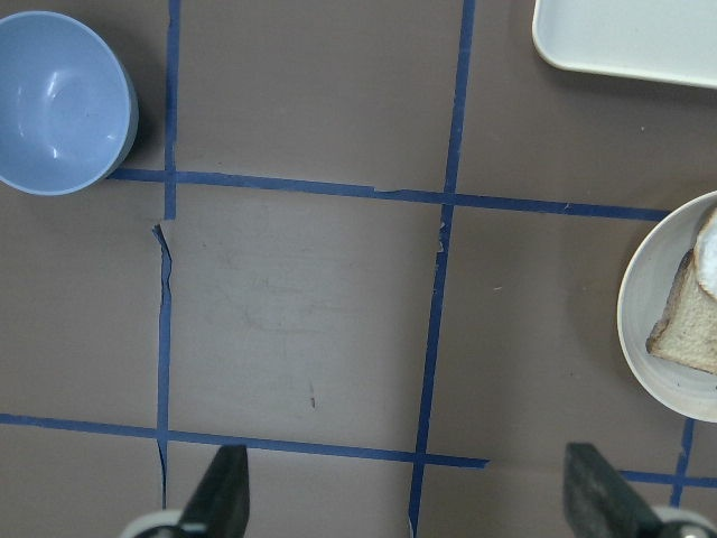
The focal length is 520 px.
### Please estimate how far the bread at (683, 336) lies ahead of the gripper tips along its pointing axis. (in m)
0.278 metres

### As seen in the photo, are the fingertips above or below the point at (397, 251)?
below

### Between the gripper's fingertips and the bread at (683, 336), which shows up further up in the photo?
the bread at (683, 336)

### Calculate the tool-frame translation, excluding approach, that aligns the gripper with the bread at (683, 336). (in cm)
25.8 centimetres to the right / 2.9 centimetres down

